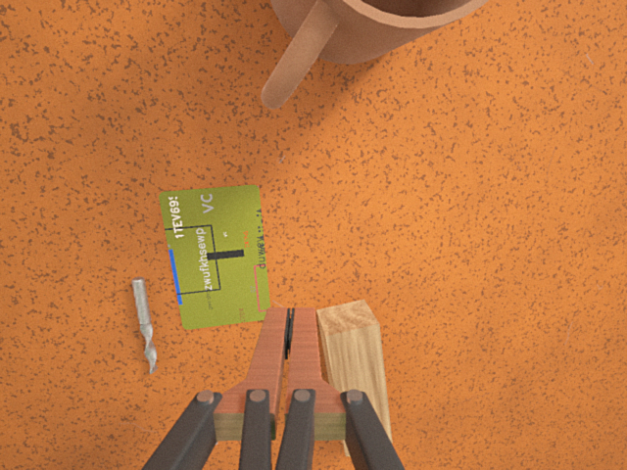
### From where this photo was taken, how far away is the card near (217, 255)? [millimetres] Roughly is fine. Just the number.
212

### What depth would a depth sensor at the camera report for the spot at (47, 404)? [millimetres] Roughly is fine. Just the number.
225

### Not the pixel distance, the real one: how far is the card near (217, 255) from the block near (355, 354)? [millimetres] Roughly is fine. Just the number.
100

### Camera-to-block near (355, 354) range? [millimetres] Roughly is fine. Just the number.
214

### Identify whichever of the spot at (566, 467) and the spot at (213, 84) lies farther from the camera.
spot at (566, 467)

